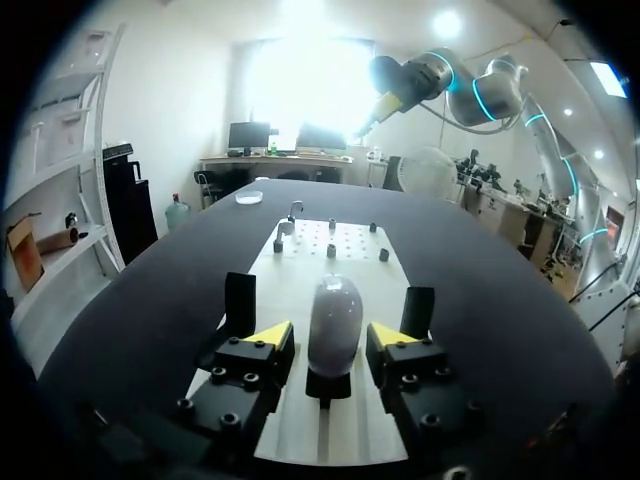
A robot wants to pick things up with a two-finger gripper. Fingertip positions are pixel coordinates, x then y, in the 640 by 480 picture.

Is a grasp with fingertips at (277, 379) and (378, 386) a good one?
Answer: No

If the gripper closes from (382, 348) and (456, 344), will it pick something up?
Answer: No

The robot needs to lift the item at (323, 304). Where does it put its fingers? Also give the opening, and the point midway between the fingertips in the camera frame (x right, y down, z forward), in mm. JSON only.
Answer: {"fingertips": [[285, 343], [377, 352]], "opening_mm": 46, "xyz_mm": [1, 52, 94]}

